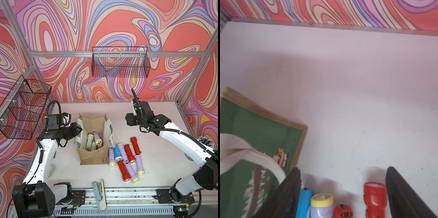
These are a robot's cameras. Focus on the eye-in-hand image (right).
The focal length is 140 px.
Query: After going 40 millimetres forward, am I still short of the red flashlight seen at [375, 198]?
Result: Yes.
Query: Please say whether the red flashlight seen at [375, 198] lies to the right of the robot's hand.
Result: Yes.
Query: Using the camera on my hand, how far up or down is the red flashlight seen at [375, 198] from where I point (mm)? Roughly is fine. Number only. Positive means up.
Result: -187
